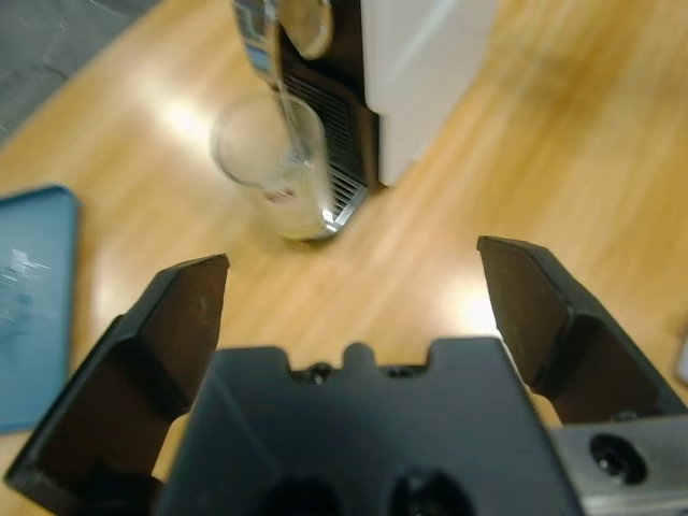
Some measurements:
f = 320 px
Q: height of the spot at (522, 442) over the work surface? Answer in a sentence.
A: It's 22.4 centimeters up.
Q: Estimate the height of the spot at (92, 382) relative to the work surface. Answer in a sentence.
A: Its height is 21.2 centimeters.
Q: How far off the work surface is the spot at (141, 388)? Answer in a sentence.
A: Its height is 19.7 centimeters.
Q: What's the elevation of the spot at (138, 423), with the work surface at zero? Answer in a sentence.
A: Its height is 19.6 centimeters.
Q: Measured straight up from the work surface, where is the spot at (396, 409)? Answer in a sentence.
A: Its height is 22.2 centimeters.
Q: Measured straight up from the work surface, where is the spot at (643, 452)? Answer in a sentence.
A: Its height is 22.0 centimeters.
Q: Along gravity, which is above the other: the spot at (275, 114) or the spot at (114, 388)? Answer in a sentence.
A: The spot at (114, 388) is higher.
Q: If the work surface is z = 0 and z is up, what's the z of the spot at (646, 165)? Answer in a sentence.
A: Its height is 0.0 centimeters.
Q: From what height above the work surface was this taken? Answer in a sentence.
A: It's 27.4 centimeters up.
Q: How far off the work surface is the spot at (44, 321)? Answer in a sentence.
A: Its height is 0.0 centimeters.
